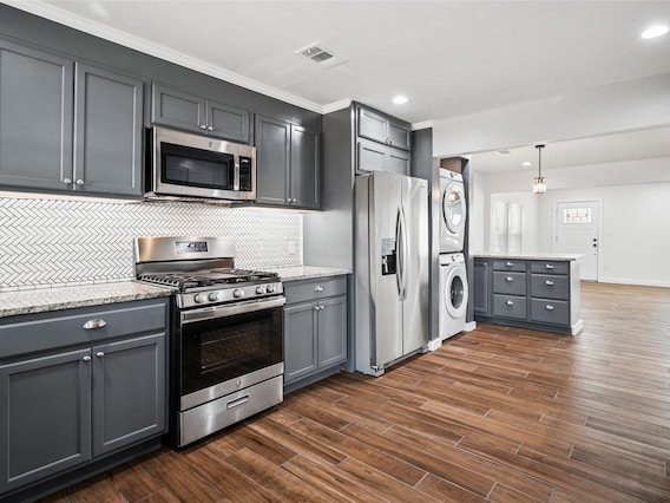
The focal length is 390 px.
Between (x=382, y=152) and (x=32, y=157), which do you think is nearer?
(x=32, y=157)

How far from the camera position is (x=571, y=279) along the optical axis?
4669 millimetres

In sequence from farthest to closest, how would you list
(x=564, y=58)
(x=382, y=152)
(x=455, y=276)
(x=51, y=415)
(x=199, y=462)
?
(x=455, y=276) → (x=382, y=152) → (x=564, y=58) → (x=199, y=462) → (x=51, y=415)

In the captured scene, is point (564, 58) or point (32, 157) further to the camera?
point (564, 58)

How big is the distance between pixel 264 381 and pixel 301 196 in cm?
159

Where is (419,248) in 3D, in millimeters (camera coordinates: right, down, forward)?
(833, -29, 3842)

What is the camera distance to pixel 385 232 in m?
3.46

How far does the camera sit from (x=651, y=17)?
7.11 feet

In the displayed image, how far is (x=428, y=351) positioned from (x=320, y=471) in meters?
2.33

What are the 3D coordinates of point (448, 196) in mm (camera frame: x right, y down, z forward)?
(1313, -633, 4484)

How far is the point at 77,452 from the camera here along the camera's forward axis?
1.90m

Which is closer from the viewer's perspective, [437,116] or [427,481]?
[427,481]

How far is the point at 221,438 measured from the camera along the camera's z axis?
2411 mm

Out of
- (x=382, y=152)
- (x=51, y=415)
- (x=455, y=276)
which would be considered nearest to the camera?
(x=51, y=415)

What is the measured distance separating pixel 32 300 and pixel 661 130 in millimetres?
6595

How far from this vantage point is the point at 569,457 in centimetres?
217

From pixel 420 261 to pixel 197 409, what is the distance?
2.41 metres

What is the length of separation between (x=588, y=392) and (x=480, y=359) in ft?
3.23

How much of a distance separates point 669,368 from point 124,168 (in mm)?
4777

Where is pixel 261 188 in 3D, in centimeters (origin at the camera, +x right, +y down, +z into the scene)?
(-59, -51, 315)

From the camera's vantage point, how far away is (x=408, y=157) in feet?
14.0

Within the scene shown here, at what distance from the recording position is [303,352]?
310 cm

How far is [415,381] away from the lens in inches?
130
